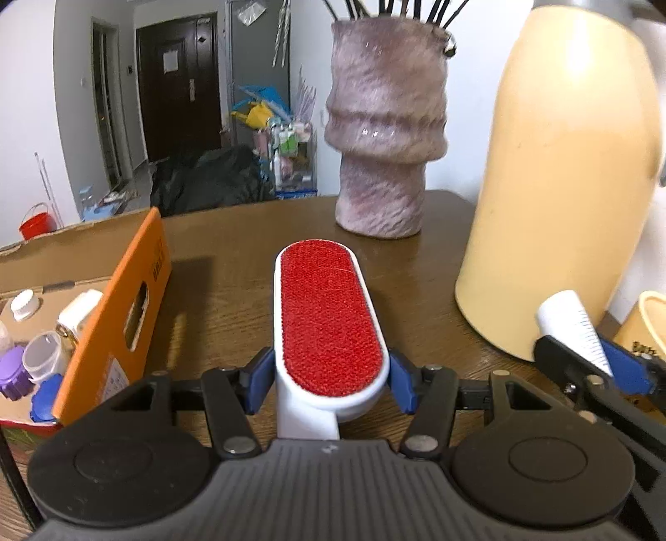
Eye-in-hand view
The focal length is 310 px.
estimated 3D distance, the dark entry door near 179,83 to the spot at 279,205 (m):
4.365
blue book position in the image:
Not visible.
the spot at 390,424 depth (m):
0.168
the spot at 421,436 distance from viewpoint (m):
0.063
